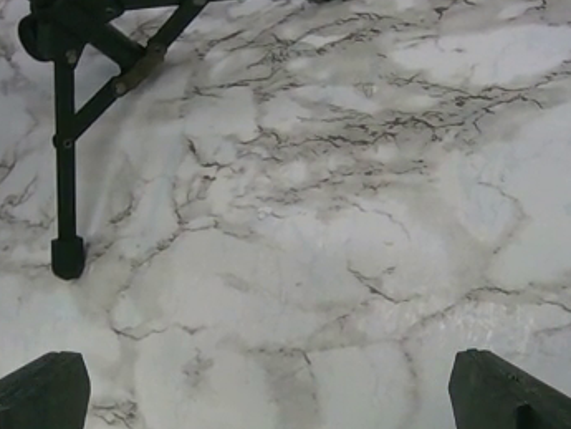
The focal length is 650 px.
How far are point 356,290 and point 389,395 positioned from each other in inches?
1.70

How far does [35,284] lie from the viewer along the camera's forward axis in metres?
0.348

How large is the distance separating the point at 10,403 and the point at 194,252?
0.194 meters

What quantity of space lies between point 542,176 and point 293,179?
0.103 metres

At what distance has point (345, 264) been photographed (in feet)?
0.860

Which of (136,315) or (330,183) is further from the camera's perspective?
(136,315)

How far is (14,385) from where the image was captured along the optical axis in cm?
11.7

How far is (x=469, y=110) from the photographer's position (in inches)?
10.13

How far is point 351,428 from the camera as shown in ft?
0.786

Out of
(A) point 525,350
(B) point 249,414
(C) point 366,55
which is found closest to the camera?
(A) point 525,350

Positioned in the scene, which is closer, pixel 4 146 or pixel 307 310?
pixel 307 310

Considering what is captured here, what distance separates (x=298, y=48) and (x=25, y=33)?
126 mm

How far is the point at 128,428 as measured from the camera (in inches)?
11.42

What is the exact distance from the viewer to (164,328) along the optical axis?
29.7 centimetres

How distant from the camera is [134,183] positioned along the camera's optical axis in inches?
13.16

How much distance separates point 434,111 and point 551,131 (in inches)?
1.84

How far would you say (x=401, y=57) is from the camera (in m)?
0.280

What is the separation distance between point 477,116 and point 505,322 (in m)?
0.081

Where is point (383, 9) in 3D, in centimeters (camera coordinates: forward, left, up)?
(29.2, -4.3, 8.8)

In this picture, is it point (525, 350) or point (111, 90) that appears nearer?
point (525, 350)

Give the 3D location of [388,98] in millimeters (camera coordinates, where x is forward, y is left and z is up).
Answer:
(277, -43, 48)

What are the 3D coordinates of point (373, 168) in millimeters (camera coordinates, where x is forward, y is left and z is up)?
(270, -36, 19)

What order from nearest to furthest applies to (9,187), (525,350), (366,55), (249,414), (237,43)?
(525,350), (249,414), (366,55), (237,43), (9,187)
